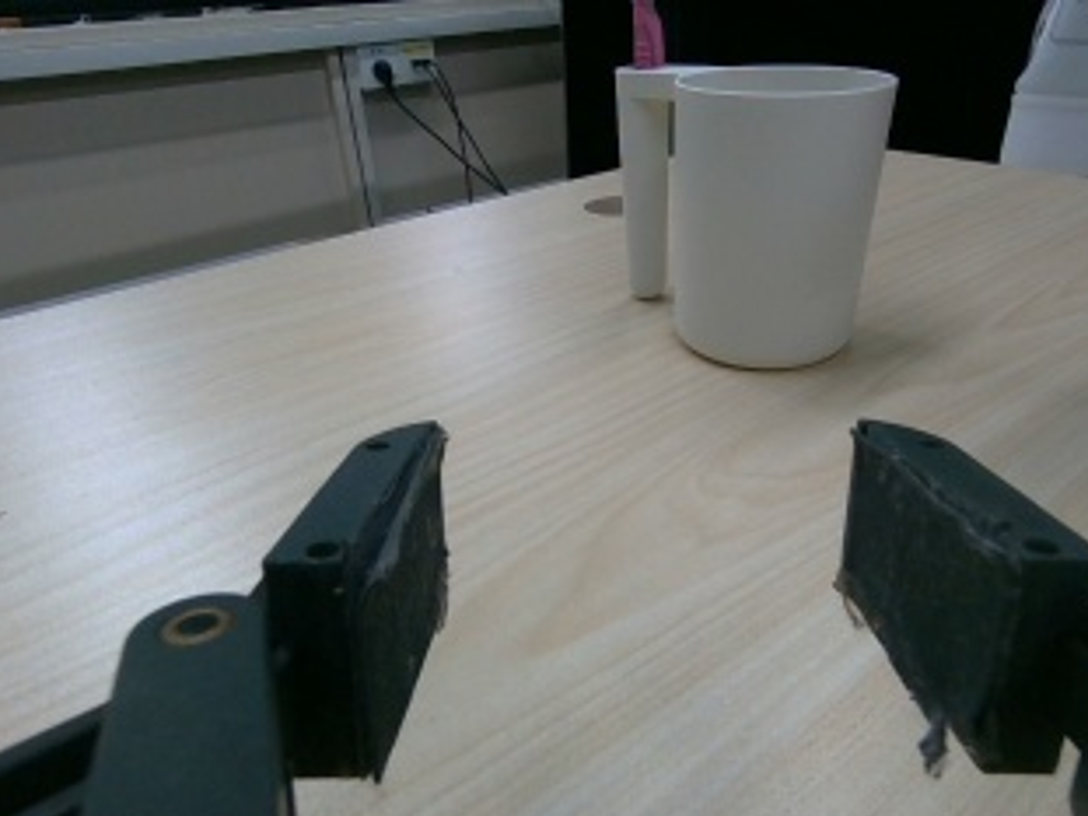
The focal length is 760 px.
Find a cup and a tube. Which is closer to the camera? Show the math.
Cup: pixel (781, 211), depth ≈ 25.0 cm
Tube: pixel (1082, 82), depth ≈ 19.8 cm
Compare the depths: 19.8 < 25.0
Closer: tube
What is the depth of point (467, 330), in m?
0.334
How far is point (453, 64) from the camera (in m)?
1.569
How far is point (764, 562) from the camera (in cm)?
19.5
